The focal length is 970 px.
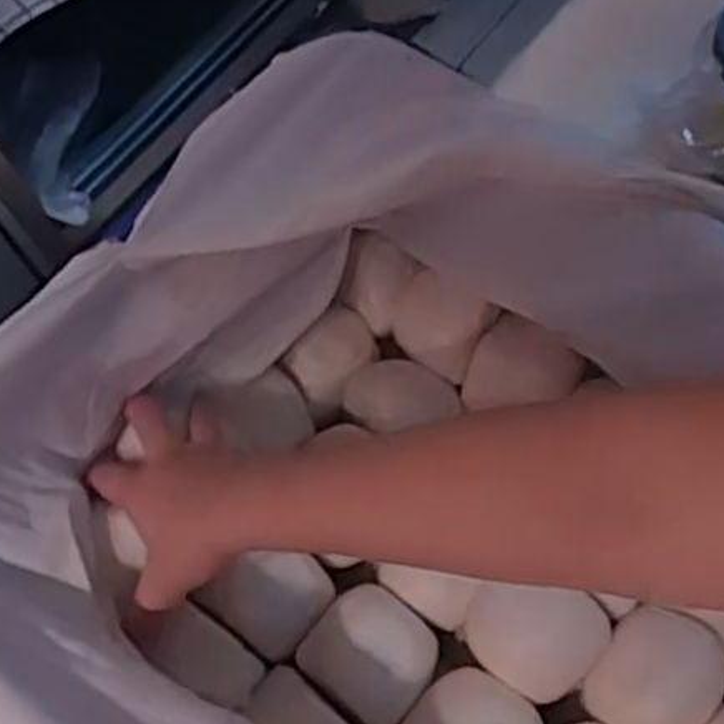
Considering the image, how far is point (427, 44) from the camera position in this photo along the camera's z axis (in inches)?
83.15

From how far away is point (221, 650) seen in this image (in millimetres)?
614

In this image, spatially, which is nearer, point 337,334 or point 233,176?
point 233,176

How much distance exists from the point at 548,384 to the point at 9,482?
0.363 meters

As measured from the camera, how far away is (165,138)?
1727 mm

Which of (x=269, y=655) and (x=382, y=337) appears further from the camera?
(x=382, y=337)

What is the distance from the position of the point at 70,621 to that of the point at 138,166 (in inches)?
50.62

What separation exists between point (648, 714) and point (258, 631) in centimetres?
25.0

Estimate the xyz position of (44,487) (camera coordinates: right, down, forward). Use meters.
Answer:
(-0.178, 0.071, 0.565)

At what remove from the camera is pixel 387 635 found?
61.1 cm

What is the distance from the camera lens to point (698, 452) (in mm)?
328

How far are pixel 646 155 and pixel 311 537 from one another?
1.215 m

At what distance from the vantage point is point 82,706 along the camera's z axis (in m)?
0.462

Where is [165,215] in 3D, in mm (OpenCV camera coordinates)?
(-109, -82, 552)

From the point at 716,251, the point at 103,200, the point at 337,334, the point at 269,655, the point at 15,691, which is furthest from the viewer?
the point at 103,200

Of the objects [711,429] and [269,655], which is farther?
[269,655]

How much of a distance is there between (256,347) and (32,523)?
7.74 inches

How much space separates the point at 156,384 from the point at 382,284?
0.610ft

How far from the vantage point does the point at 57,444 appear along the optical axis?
58.6cm

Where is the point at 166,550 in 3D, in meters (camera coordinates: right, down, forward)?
(-0.100, 0.098, 0.514)

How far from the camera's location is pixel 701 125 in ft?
4.615

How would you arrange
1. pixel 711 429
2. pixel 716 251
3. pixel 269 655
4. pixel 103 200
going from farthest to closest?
pixel 103 200
pixel 269 655
pixel 716 251
pixel 711 429

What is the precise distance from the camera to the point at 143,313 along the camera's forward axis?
1.904ft
